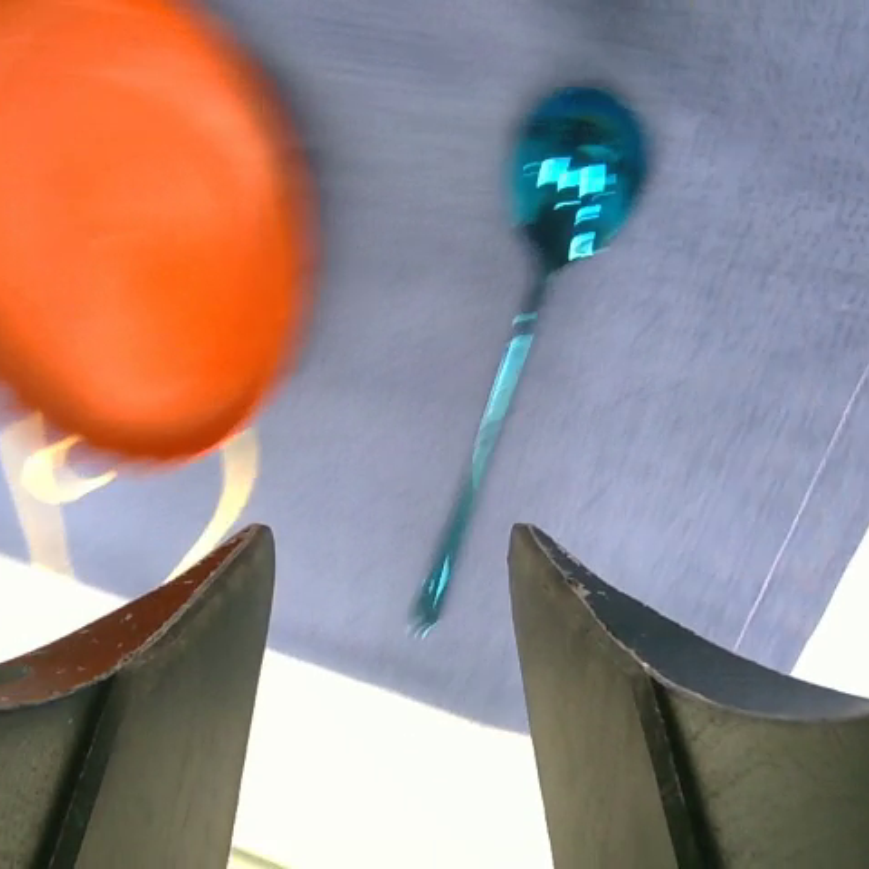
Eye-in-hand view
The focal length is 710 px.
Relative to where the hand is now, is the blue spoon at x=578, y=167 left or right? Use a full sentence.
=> The blue spoon at x=578, y=167 is positioned to the gripper's right.
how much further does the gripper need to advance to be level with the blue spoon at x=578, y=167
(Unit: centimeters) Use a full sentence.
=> Along the gripper's pointing direction, the blue spoon at x=578, y=167 lies ahead of the fingertips by 11.5 centimeters.
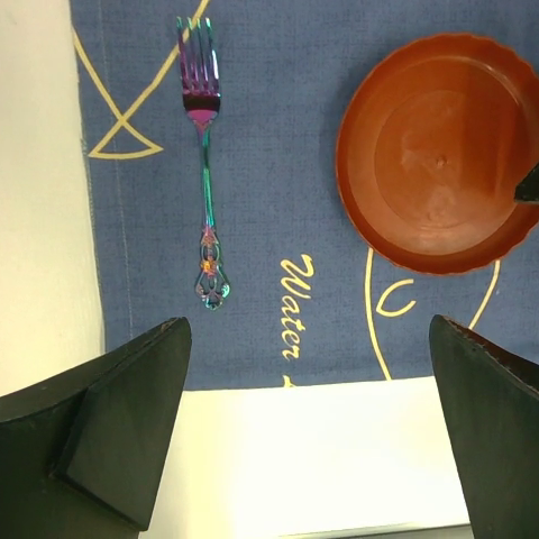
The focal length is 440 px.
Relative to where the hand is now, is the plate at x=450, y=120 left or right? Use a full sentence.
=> The plate at x=450, y=120 is positioned to the gripper's right.
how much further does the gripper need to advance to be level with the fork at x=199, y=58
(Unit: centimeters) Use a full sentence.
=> Along the gripper's pointing direction, the fork at x=199, y=58 lies ahead of the fingertips by 22.6 centimeters.
